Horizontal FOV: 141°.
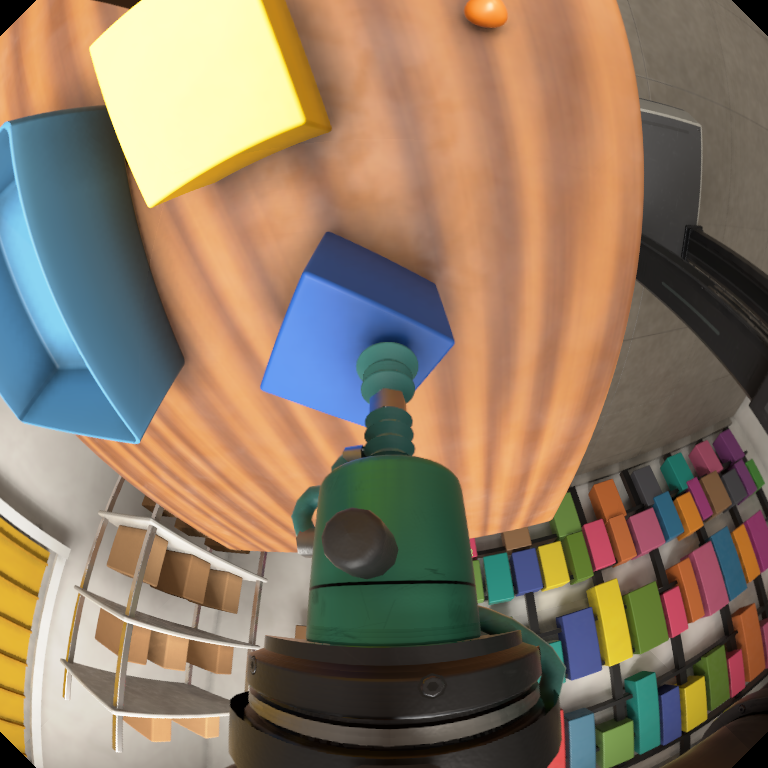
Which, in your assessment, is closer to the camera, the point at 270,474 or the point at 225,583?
the point at 270,474

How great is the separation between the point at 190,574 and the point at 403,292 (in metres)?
1.539

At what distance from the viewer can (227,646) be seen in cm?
102.2

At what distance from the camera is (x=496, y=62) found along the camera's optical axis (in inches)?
3.34

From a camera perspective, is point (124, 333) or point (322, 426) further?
point (322, 426)

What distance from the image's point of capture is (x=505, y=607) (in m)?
1.628

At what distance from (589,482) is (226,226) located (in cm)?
273.1

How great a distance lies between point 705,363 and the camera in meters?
1.292

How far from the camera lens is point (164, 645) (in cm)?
72.1

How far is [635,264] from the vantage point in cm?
15.5

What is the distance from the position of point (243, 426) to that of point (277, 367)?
15.5cm

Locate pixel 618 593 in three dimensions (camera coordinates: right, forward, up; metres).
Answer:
(1.476, 1.250, -1.318)

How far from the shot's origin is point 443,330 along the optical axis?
0.433ft

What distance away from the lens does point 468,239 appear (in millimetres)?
155

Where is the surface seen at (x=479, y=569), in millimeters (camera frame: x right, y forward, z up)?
(619, 1712, -1202)

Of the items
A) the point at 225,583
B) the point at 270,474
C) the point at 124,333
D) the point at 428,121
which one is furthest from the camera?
the point at 225,583

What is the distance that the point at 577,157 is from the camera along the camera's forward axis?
0.376ft

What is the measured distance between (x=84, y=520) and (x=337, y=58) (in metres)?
2.365

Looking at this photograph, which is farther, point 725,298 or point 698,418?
point 698,418

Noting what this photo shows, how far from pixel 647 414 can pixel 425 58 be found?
94.31 inches

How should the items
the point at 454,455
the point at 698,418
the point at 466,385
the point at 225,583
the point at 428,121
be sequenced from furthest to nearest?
1. the point at 698,418
2. the point at 225,583
3. the point at 454,455
4. the point at 466,385
5. the point at 428,121

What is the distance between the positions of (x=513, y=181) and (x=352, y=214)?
0.287 feet

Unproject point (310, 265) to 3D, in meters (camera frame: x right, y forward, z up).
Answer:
(-0.029, 0.113, 0.046)
